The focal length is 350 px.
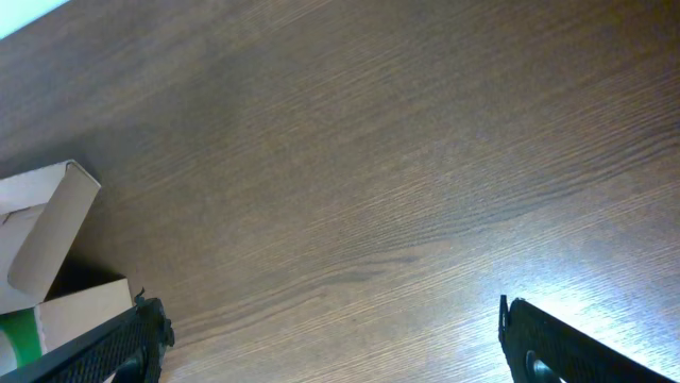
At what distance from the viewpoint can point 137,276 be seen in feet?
1.242

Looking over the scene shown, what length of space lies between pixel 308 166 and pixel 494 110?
191 mm

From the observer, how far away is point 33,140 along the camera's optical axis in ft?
1.318

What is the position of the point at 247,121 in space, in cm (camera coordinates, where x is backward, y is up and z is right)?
(-36.6, 7.3, -9.5)

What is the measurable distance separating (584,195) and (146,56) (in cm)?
47.7

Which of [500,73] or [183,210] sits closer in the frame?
[500,73]

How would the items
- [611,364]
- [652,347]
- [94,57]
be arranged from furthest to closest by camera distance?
[94,57]
[652,347]
[611,364]

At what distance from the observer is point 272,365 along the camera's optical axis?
355 millimetres

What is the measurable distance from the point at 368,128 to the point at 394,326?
19.8cm

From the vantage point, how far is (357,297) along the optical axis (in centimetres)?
34.5

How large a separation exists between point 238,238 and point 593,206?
34.8 centimetres

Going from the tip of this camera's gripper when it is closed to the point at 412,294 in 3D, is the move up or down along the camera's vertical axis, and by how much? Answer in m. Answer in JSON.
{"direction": "down", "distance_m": 0.067}

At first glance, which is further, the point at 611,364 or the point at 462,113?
the point at 462,113

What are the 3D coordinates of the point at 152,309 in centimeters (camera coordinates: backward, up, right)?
(-8.8, -3.1, -4.7)

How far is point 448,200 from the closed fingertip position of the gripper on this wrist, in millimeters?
266

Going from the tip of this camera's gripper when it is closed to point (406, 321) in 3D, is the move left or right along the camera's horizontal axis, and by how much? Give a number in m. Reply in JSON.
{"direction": "right", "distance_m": 0.069}

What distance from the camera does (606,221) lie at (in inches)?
12.46

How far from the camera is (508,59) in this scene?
33.2cm

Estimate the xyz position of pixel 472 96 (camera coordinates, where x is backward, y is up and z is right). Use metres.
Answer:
(-0.336, 0.092, 0.132)

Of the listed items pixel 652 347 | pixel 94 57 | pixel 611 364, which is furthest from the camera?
pixel 94 57

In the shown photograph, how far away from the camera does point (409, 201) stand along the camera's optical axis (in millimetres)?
341

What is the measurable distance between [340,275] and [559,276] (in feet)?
0.679

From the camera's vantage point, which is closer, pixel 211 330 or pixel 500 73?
pixel 500 73

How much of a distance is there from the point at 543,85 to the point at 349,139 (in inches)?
7.61

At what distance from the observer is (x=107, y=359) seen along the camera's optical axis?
2.79 inches

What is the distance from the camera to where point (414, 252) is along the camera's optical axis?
1.112 feet

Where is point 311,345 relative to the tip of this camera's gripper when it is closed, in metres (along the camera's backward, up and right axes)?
(-0.256, -0.123, -0.025)
